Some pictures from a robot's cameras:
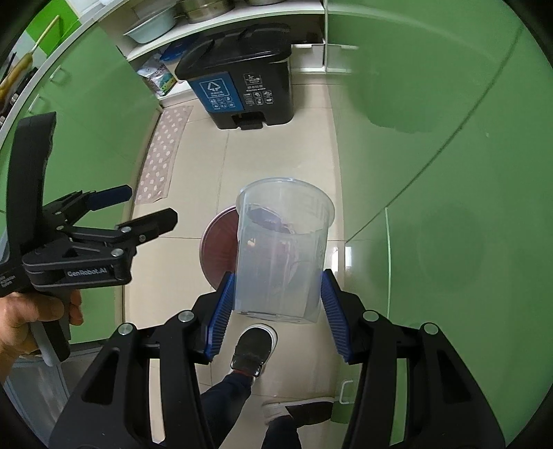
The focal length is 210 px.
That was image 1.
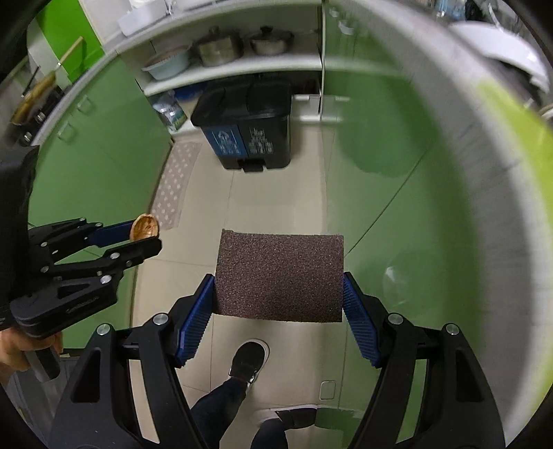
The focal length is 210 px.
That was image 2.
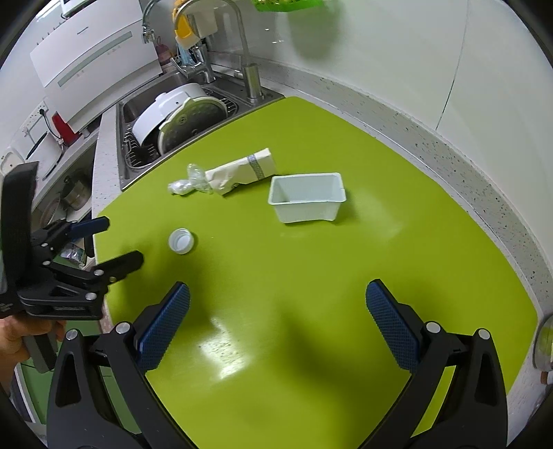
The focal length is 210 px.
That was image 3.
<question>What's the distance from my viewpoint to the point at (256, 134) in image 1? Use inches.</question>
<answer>33.2 in</answer>
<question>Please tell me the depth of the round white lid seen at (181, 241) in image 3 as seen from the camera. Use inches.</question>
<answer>10.0 in</answer>
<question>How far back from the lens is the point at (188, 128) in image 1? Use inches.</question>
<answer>36.0 in</answer>
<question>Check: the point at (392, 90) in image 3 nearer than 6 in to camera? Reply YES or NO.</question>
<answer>NO</answer>
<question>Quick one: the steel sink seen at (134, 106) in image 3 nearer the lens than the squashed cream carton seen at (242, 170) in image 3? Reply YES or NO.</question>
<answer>NO</answer>
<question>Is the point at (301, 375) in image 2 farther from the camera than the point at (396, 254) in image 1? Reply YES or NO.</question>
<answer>YES</answer>
